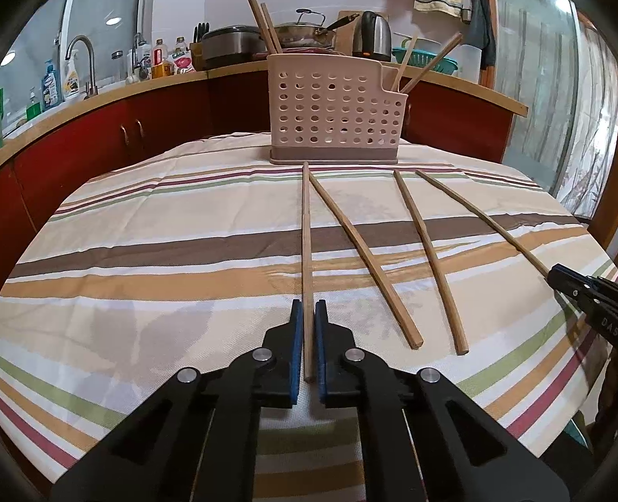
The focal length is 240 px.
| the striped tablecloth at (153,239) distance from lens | 17.7 cm |
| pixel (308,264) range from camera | 15.7 cm |
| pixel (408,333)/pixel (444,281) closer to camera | pixel (408,333) |
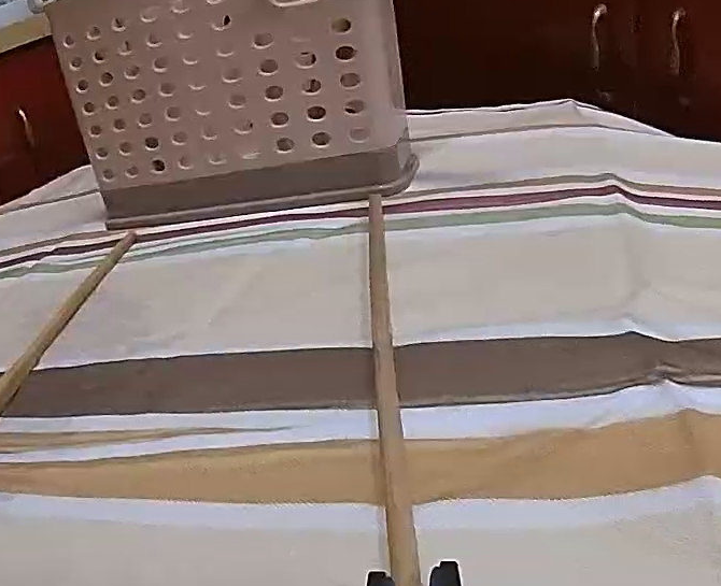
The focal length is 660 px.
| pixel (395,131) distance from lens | 33.5 cm |
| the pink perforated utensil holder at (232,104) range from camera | 32.9 cm |
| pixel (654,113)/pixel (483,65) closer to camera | pixel (654,113) |
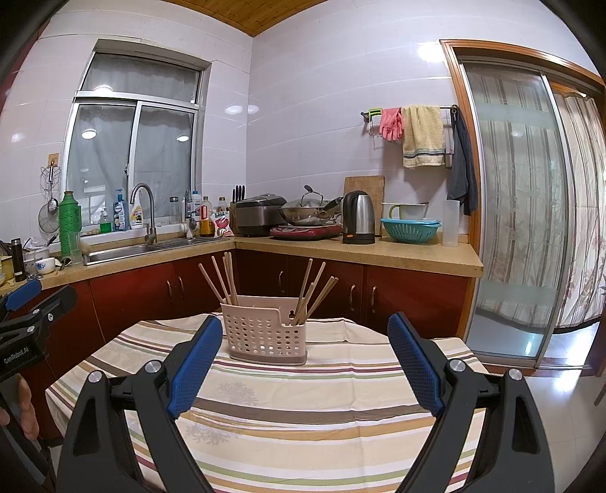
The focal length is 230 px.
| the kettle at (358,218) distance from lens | 96.4 cm |
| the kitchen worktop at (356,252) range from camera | 81.7 cm |
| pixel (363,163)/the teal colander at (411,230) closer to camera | the teal colander at (411,230) |
